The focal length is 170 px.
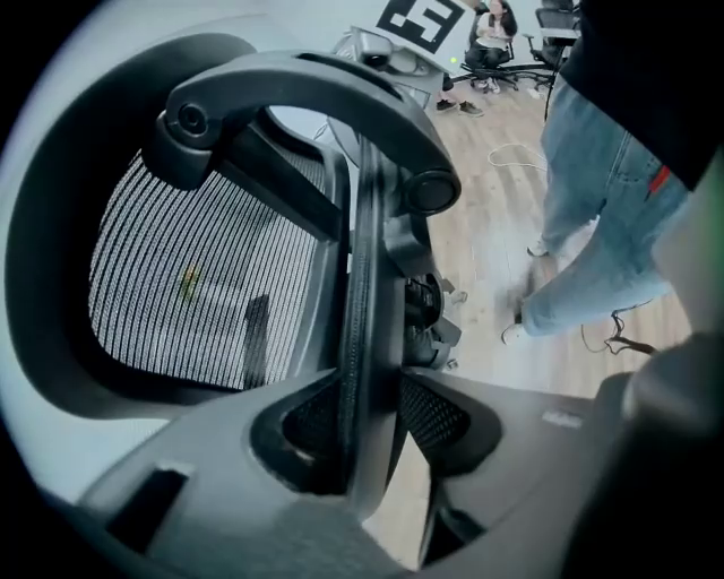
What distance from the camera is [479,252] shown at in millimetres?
918

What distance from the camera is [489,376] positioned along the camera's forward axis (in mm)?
723

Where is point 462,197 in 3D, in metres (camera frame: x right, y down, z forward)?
(0.697, -0.654, 1.046)

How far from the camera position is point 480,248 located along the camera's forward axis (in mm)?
918

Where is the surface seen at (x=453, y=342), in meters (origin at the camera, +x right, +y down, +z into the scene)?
(0.309, 0.191, 0.546)

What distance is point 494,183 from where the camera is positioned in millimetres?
918

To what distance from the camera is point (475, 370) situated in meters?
0.774

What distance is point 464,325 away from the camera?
2.874 ft

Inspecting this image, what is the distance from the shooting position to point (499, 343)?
29.22 inches

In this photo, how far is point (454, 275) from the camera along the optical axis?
98.1cm

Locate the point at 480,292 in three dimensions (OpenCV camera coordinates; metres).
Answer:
(0.658, 0.025, 0.869)

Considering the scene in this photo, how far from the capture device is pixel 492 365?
0.729 metres

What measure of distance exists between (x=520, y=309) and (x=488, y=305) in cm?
18.1
